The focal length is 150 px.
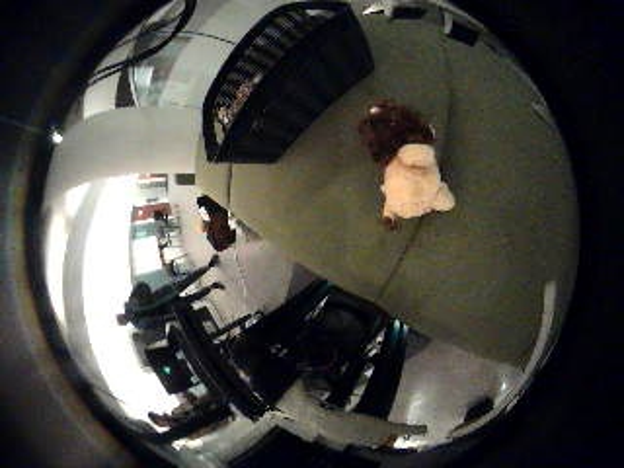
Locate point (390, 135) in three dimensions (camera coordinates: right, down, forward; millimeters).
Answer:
(88, -102, 126)

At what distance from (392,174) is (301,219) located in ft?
0.695

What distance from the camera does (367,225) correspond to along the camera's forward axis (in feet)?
0.797

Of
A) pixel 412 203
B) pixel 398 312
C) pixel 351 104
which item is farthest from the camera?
pixel 398 312

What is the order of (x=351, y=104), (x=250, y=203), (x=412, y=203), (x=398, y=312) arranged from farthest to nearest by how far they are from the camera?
(x=250, y=203), (x=398, y=312), (x=351, y=104), (x=412, y=203)

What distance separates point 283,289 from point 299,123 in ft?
3.919

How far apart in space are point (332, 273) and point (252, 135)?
31.4cm

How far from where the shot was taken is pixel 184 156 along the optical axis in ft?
2.776

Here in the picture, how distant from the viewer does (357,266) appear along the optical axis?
0.270m

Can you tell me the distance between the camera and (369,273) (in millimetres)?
260

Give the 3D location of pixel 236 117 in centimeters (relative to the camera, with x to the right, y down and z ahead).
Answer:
(-10.6, -16.5, 16.6)

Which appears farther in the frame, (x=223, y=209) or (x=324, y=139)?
(x=223, y=209)

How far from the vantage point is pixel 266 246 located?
1213 millimetres

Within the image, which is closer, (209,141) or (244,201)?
(209,141)

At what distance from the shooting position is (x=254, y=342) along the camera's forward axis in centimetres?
20.5

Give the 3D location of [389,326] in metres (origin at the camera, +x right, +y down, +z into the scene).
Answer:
(0.214, 0.258, 0.316)

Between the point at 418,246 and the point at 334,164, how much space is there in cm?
20.4

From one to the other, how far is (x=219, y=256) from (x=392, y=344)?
2256 millimetres

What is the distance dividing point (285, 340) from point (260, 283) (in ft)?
3.368

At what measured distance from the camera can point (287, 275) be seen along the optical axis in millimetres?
1125

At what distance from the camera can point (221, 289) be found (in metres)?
2.122

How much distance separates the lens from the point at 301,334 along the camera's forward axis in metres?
0.487

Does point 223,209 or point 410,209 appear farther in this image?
point 223,209
